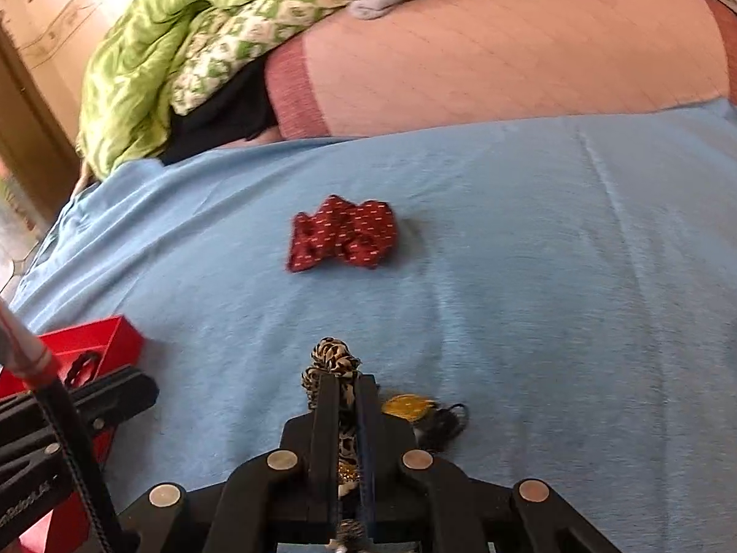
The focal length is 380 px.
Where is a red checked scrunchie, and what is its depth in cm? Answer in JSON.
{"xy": [354, 233], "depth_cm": 28.3}
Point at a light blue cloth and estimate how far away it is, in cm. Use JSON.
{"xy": [593, 280], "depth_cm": 21.1}
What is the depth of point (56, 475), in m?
0.095
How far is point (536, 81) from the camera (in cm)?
37.6
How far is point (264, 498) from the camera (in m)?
0.066
